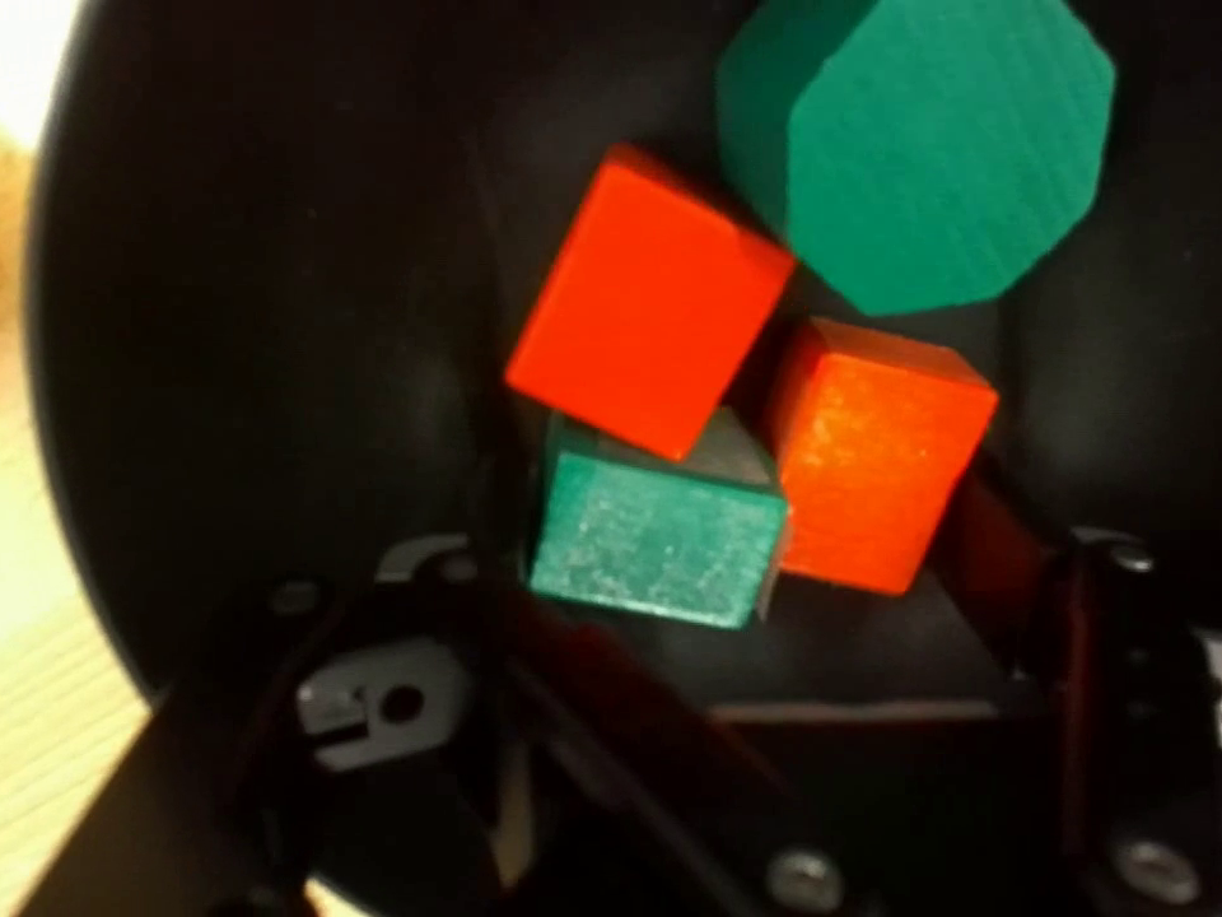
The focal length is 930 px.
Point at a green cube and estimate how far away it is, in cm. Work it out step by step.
Position in the image: (657, 543)
Endpoints: (547, 494), (785, 527)
Apparent size = √((785 − 547)² + (527 − 494)²) = 240 px
Actual size ≈ 3.2 cm
Depth = focal length × actual size / apparent size = 930 × 3.2 / 240 = 12.4 cm
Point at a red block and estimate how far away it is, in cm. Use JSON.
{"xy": [882, 473], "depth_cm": 13.8}
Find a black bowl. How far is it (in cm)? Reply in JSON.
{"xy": [250, 231], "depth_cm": 11.9}
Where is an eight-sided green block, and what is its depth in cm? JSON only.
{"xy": [943, 154], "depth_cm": 10.1}
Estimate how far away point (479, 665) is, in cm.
10.5
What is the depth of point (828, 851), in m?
0.068
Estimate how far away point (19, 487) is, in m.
0.178
